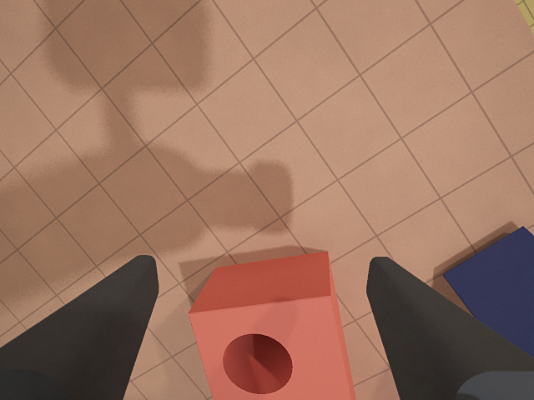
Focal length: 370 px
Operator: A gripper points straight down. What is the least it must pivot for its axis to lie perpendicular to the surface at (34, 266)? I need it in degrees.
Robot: Approximately 0°
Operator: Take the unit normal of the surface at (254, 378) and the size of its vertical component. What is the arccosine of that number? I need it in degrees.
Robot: Approximately 90°
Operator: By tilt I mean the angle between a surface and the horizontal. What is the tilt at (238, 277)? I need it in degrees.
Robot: Approximately 90°
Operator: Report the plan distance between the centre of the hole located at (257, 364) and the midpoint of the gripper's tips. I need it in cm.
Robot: Approximately 6.5 cm
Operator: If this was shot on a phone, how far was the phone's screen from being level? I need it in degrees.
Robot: Approximately 17°
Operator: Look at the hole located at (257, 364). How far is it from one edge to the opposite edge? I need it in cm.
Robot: Approximately 3.2 cm
